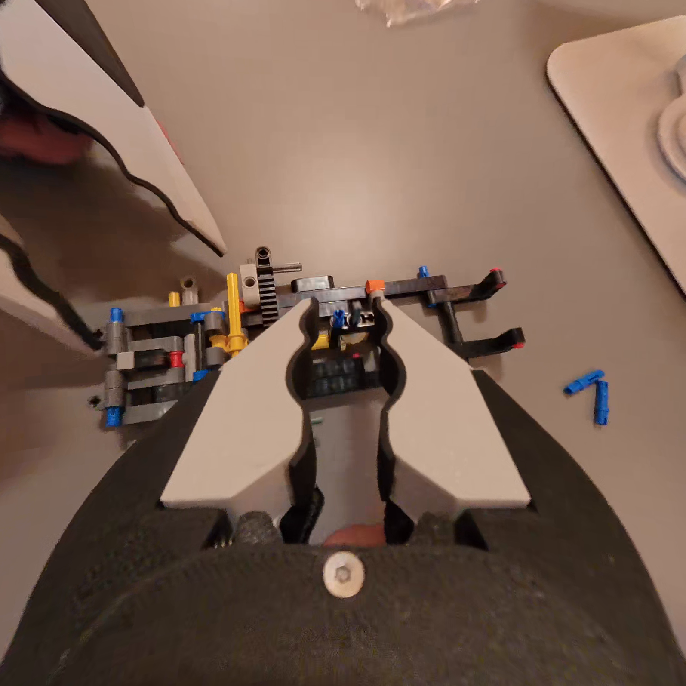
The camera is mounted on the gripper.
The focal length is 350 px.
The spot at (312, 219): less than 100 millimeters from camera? nope
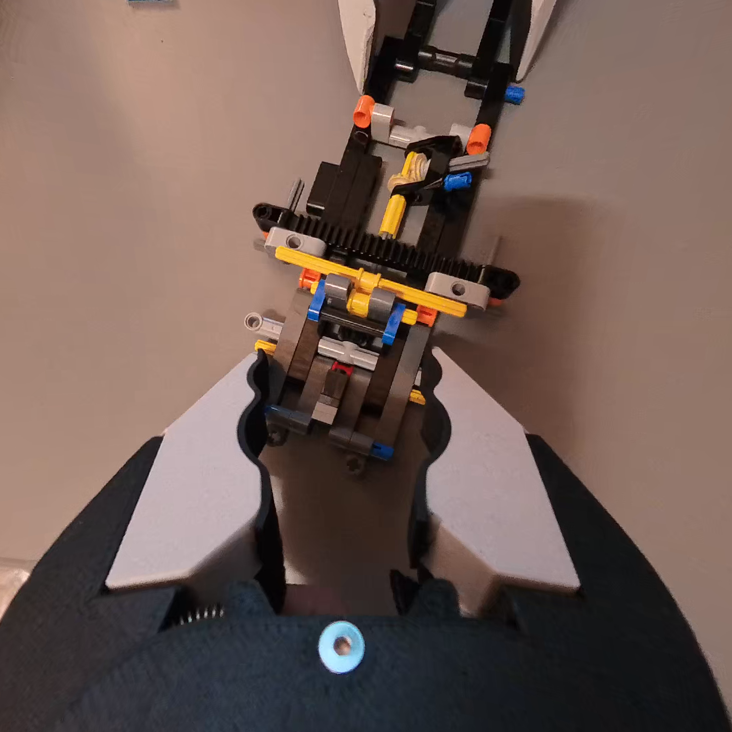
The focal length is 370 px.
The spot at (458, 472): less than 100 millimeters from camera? yep
